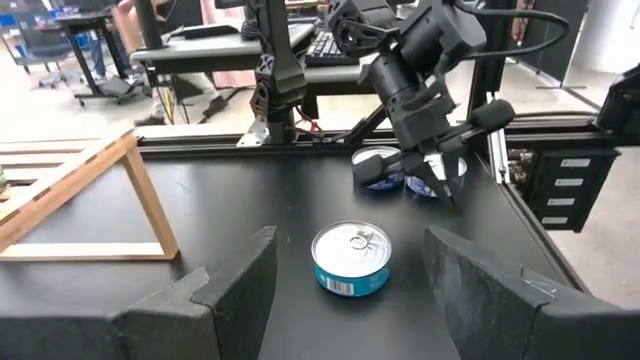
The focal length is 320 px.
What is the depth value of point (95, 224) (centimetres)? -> It's 48.1 centimetres away.
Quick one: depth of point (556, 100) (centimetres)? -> About 270.5 centimetres from the camera.
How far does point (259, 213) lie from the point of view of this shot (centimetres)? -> 47.0 centimetres, roughly.
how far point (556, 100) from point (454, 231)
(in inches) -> They're about 118.9 inches apart.
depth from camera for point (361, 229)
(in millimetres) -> Its depth is about 378 millimetres.
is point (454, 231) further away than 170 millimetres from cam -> Yes
